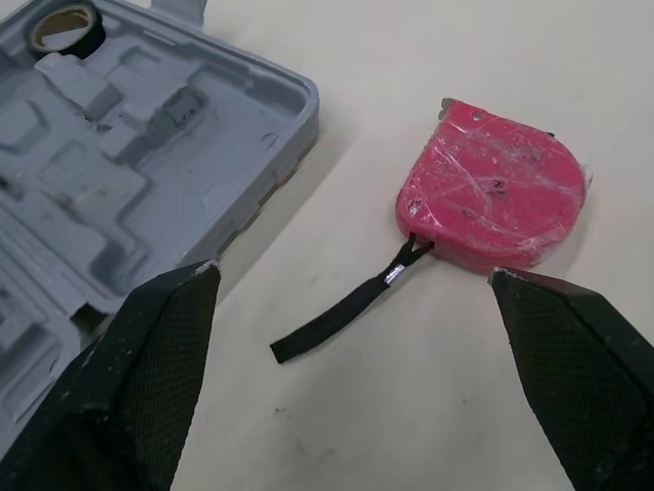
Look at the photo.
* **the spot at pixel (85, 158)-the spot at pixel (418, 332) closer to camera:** The spot at pixel (418, 332)
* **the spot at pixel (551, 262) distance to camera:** 14 cm
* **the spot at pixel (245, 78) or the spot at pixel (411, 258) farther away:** The spot at pixel (245, 78)
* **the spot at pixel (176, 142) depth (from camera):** 18 cm
